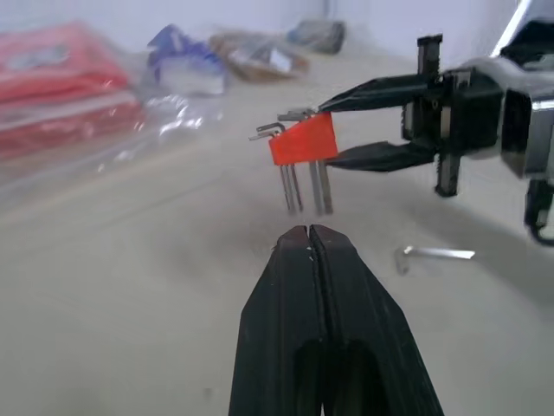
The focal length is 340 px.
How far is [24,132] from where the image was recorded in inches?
12.47

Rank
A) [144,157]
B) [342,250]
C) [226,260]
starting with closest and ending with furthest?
1. [342,250]
2. [226,260]
3. [144,157]

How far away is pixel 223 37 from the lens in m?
0.570

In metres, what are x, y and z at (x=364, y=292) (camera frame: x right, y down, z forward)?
(0.017, 0.016, 0.066)

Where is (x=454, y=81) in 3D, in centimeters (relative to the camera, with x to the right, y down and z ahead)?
(10.5, -7.7, 20.0)

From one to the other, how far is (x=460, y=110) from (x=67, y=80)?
355 millimetres

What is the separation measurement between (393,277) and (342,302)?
0.715 ft

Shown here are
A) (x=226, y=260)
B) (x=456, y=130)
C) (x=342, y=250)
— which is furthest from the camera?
(x=226, y=260)

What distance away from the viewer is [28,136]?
320mm

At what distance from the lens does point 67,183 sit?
12.16 inches

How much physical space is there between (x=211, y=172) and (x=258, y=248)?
111 mm

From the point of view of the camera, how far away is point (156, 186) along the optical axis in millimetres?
320

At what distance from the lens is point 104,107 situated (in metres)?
0.348

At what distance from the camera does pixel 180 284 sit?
0.240m

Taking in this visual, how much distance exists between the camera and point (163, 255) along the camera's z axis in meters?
0.258

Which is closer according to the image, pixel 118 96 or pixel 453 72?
pixel 453 72

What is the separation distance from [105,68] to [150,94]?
0.090 meters

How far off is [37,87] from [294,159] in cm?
28.4

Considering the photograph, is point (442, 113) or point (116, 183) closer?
point (442, 113)

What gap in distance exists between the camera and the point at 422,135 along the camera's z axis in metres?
0.225

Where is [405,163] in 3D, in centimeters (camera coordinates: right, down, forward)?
(8.5, -3.2, 22.5)

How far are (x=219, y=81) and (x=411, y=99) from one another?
328mm

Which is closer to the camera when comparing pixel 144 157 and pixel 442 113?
pixel 442 113
